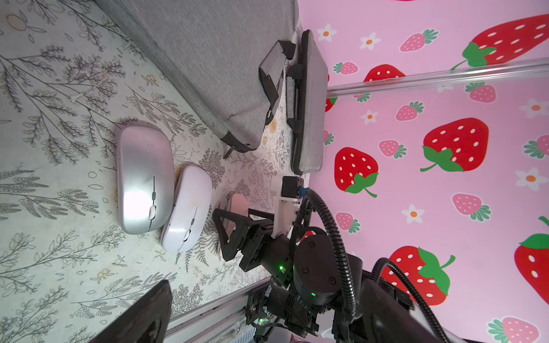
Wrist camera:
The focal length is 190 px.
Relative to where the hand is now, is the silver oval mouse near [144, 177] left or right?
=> left
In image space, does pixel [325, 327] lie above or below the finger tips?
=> below
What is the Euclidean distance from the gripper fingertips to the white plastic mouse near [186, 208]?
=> around 18.7 cm
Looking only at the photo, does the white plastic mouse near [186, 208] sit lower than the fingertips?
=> no
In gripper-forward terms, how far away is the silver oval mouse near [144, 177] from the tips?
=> around 11.5 cm
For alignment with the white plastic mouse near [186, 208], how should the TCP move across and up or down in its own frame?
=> left 10.6 cm; down 5.9 cm
